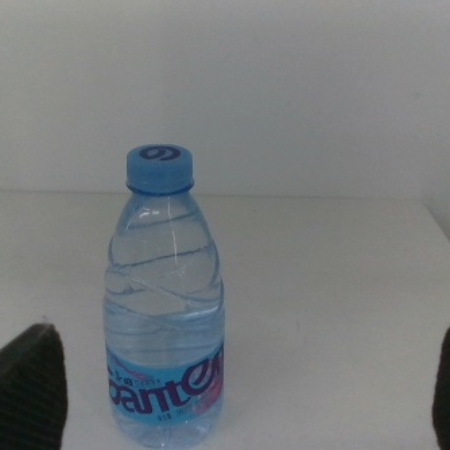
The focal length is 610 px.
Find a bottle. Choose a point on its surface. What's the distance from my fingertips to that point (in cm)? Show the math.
Where the fingertips would meet: at (253, 369), depth ≈ 11.9 cm
Bottle: at (163, 309), depth ≈ 31.2 cm
Forward = object depth - fingertip depth = 31.2 - 11.9 = 19.3 cm
Right of the fingertips ≈ -3.5 cm
Down from the fingertips ≈ 2.0 cm
Total distance = √(forward² + right² + down²) = √(19.3² + (-3.5)² + 2.0²) = 19.7 cm
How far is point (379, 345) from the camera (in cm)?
44.6
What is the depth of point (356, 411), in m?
0.385
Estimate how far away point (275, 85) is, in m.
0.612
